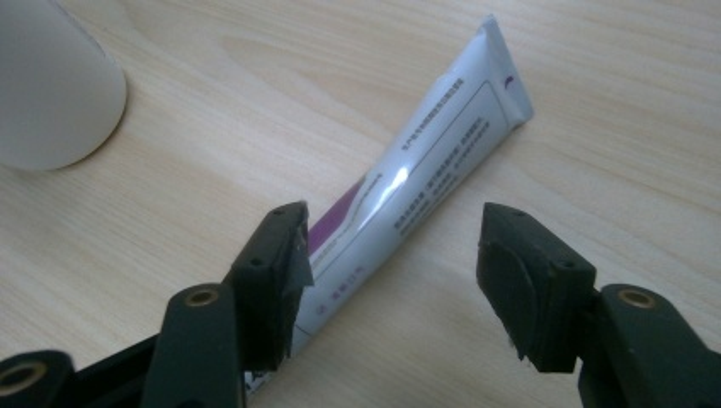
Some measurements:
Query: Depth estimate for the point at column 92, row 75, please.
Result: 16.1 cm.
Query: How far from the camera would you say the point at column 196, row 368 is?
Result: 5.1 cm.
Query: Quick one: depth of the point at column 179, row 189?
Result: 16.7 cm.
